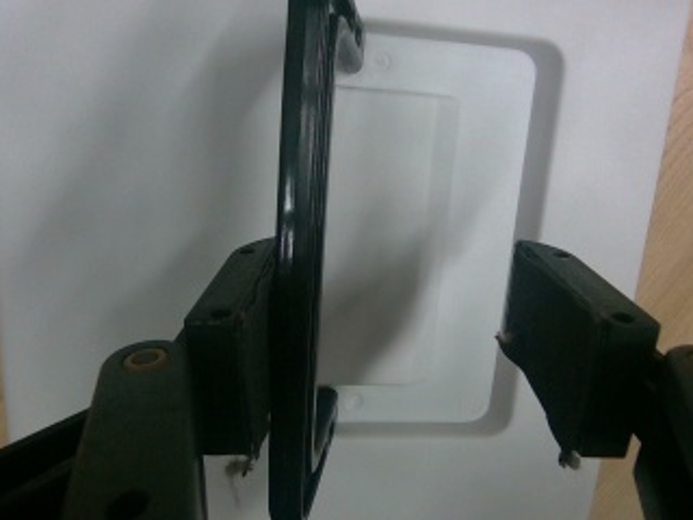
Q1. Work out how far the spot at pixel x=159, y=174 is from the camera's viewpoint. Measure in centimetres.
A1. 12.4 cm

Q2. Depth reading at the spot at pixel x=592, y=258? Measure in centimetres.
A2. 13.6 cm

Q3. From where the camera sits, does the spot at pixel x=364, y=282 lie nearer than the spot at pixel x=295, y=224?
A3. no

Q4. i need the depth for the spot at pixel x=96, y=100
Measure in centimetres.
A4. 11.8 cm

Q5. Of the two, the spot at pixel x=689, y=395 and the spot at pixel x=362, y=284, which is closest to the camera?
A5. the spot at pixel x=689, y=395

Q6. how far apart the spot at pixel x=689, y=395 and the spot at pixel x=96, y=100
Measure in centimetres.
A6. 13.5 cm

